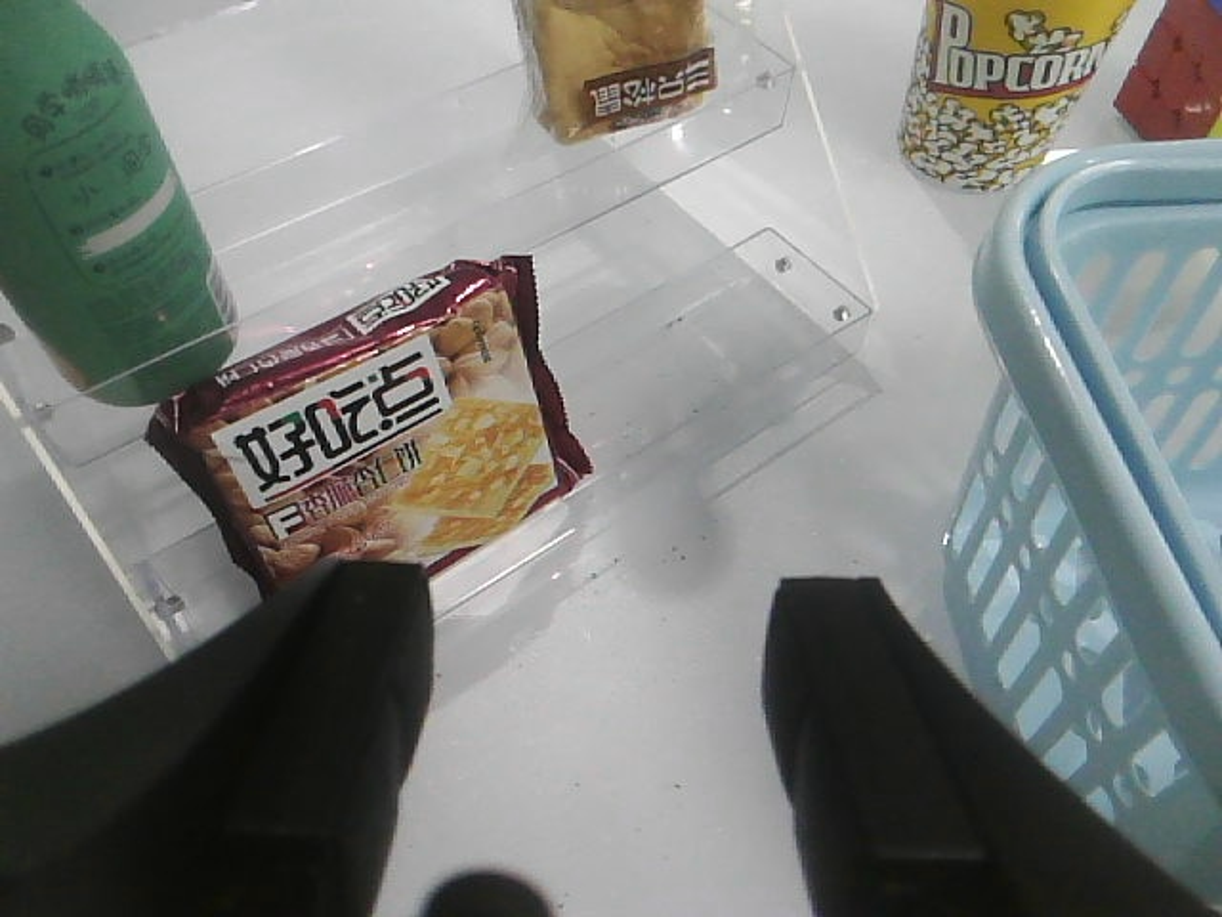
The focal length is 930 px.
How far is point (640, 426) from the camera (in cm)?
46.6
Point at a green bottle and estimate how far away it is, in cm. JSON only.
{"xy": [96, 191], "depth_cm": 27.4}
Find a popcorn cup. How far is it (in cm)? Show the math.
Position in the image: (1003, 86)
Edge pixels: (914, 66), (1076, 101)
Size in the image = √((1076 - 914)² + (101 - 66)²) = 166 px
Actual size ≈ 9.0 cm
Distance = focal length · actual size / size in the image = 930 · 9.0 / 166 = 50.4 cm
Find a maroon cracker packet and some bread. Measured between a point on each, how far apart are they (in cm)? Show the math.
Maroon cracker packet: at (373, 449), depth ≈ 34.2 cm
Bread: at (611, 65), depth ≈ 39.5 cm
Offset in the image plane ≈ 18.2 cm
Depth offset = 39.5 - 34.2 = 5.3 cm
Total distance = √(offset in the image plane² + depth offset²) = √(18.2² + 5.3²) = 19.0 cm
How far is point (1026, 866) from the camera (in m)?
0.07
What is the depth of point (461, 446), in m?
0.37
